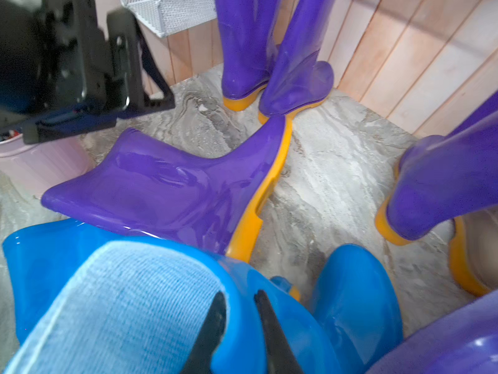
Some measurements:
Relative to the gripper, the glossy purple rubber boot at [467, 170] is on the right.
If the purple rain boot at [301, 83] were picked up and set down at the glossy purple rubber boot at [467, 170], it would have traveled across the image to the right.
The way the glossy purple rubber boot at [467, 170] must go, vertically in the frame, to land at the purple rain boot at [301, 83] is up.
toward the glossy purple rubber boot at [467, 170], the camera-relative depth direction for the purple rain boot at [301, 83]: closer
